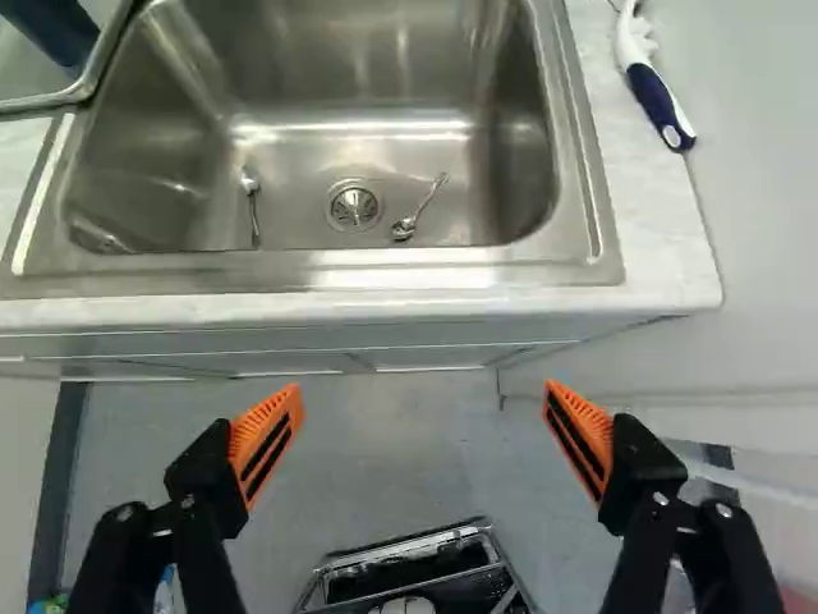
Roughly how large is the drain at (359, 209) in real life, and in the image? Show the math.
Actual size: about 9.7 cm
Opposite edges: (327, 209), (381, 209)
Size in the image = 381 - 327 = 54 px
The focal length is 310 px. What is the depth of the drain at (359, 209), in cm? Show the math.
Distance from the camera = focal length * actual size / size in the image = 310 * 9.7 / 54 = 55.7 cm
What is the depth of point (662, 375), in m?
0.360
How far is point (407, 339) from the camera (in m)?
0.400
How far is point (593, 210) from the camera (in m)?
0.306
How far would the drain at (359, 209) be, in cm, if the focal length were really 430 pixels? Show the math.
Distance from the camera = focal length * actual size / size in the image = 430 * 9.7 / 54 = 77.2 cm
